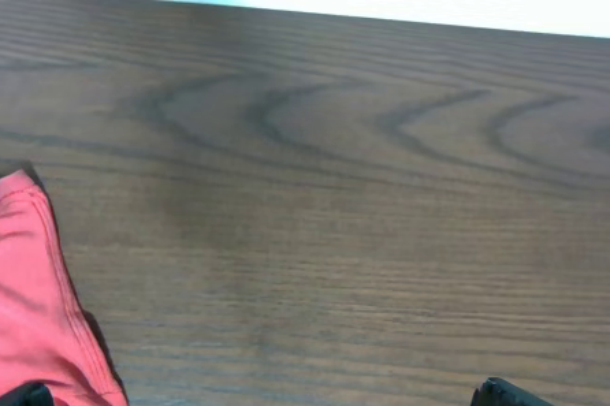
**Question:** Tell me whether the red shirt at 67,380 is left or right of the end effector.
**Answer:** left

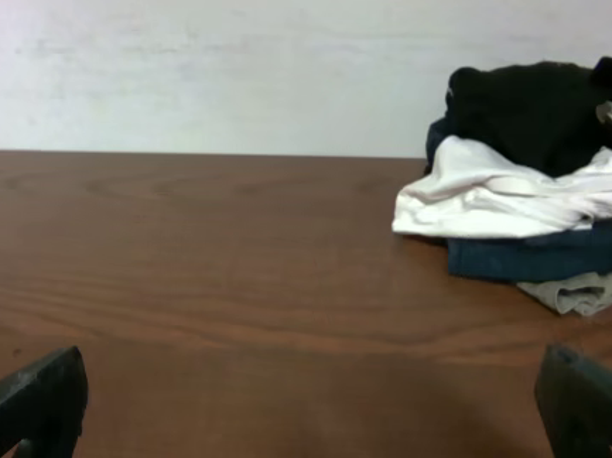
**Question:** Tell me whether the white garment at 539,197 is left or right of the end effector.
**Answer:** right

